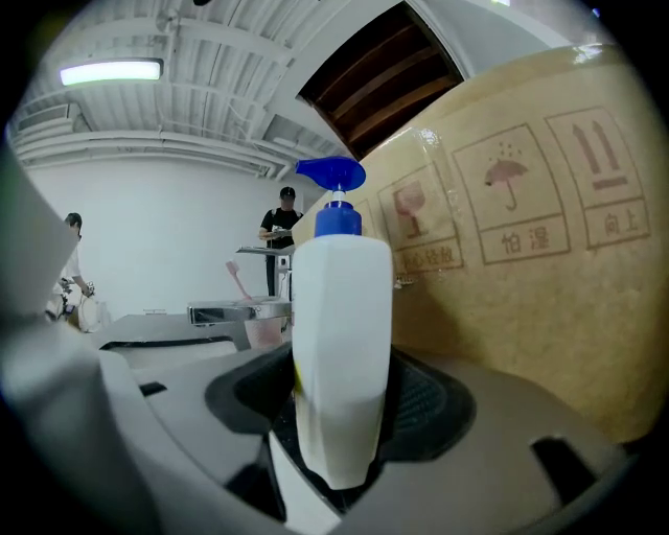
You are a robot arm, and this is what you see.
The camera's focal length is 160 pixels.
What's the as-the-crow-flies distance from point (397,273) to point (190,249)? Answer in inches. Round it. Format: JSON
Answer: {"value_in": 95}
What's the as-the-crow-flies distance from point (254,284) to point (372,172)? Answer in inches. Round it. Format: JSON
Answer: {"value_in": 91}
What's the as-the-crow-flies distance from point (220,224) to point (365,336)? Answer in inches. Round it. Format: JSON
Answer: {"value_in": 97}
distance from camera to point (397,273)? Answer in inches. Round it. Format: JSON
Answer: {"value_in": 5}
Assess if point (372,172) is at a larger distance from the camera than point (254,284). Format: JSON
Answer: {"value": false}
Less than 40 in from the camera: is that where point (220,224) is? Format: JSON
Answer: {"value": false}
